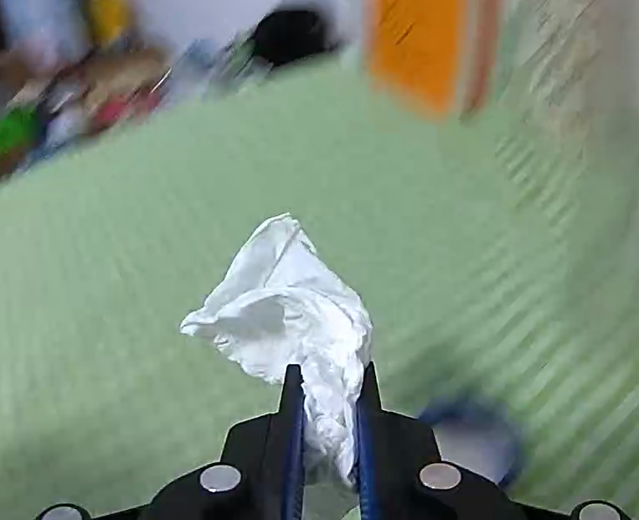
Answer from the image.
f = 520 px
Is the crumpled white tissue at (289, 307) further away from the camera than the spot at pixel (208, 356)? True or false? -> False
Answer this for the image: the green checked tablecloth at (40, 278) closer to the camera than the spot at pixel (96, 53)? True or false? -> True
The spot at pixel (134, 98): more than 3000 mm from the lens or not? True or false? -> False
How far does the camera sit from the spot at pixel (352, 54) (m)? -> 0.567 m
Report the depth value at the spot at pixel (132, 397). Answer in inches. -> 9.9 in
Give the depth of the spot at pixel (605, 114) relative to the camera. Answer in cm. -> 31.7 cm
